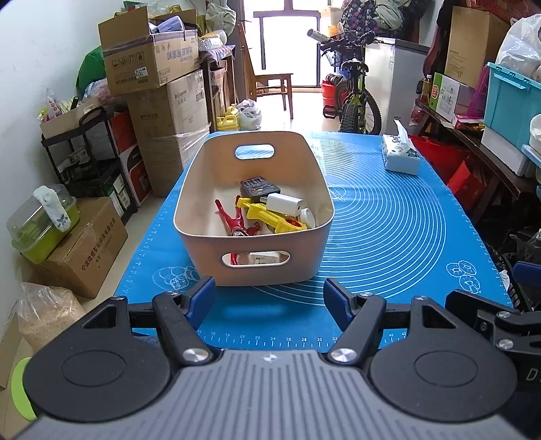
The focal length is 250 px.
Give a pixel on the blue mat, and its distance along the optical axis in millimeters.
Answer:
(389, 237), 418 millimeters

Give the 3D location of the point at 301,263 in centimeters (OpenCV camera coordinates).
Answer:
(3.9, 5.2, 31.5)

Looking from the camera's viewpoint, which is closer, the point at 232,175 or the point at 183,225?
the point at 183,225

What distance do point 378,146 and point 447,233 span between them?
381 mm

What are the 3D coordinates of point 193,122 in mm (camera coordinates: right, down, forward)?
(-400, -516, 1197)

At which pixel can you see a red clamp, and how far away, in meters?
(233,222), 0.421 meters

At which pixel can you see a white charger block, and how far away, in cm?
[284, 205], 36.1 cm

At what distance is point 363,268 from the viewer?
1.220ft

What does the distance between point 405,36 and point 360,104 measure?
138.1cm

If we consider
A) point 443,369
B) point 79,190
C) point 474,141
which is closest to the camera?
point 443,369

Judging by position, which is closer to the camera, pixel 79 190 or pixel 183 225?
pixel 183 225

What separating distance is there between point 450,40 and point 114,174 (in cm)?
183.8

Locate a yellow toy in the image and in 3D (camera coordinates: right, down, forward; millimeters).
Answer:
[267, 217], at (-4, -7, 370)

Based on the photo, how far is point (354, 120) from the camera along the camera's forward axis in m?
0.875

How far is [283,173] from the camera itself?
21.15 inches

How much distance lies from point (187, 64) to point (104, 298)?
113.4 centimetres

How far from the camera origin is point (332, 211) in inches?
11.60

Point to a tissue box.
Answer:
[401, 159]

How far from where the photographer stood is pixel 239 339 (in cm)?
29.6

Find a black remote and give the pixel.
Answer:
(259, 186)

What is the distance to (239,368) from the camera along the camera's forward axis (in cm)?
5.4

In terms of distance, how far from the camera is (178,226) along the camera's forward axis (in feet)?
0.983

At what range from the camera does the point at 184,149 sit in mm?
1164
